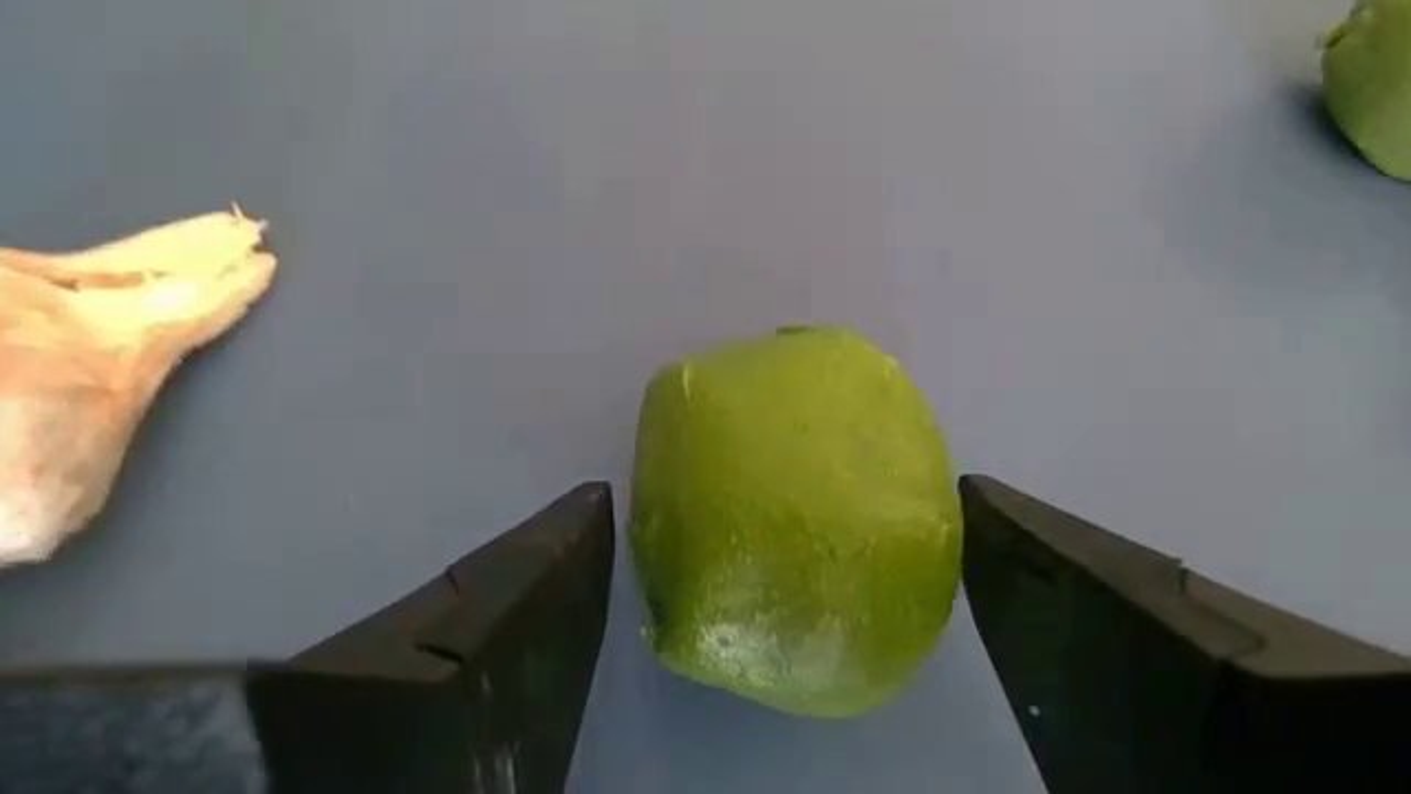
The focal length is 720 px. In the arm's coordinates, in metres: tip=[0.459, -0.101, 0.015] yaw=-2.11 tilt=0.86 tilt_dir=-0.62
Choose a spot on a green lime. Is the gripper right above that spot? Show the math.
Green lime: at (796, 519)
Going straight down, the gripper lands at: (774, 518)
Offset right in the image ≈ -0.002 m
Offset up in the image ≈ -0.007 m
Image right, in the arm's axes = (cos(yaw), sin(yaw)) = (cos(-2.11), sin(-2.11)) = (-0.513, -0.858)
Image up, in the arm's axes = (-sin(yaw), cos(yaw)) = (0.858, -0.513)
Move = offset right * image right + offset up * image up = -0.002 * (-0.513, -0.858) + (-0.007) * (0.858, -0.513) = (-0.005, 0.005) m
Goal = tip + move = (0.459, -0.101) + (-0.005, 0.005) = (0.454, -0.096) m
Length of the move = sqrt((-0.005)^2 + 0.005^2) = 0.007 m
Lined up (within 0.02 m)? 0.007 < 0.02, so yes
